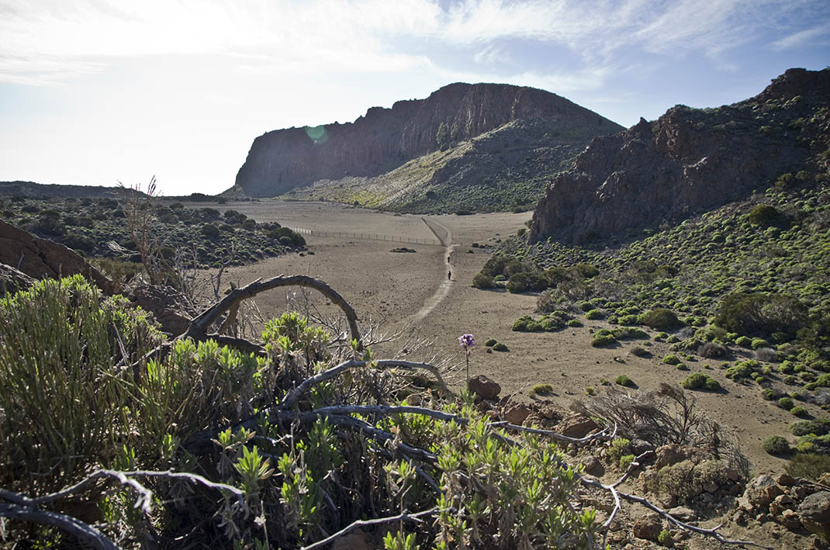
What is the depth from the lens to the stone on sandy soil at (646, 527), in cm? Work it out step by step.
Edge pixels: (632, 527), (662, 527)
Physical size parallel to the image plane ≈ 25.5 cm
Size in pixels = 662 - 632 = 30 px
Focal length ≈ 470 px
Distance = focal length × physical size / size in pixels = 470 × 25.5 / 30 = 399.5 cm
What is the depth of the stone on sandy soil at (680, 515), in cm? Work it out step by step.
Edge pixels: (671, 508), (695, 520)
Physical size parallel to the image plane ≈ 25.8 cm
Size in pixels = √((695 - 671)² + (520 - 508)²) = 27 px
Distance = focal length × physical size / size in pixels = 470 × 25.8 / 27 = 449.1 cm
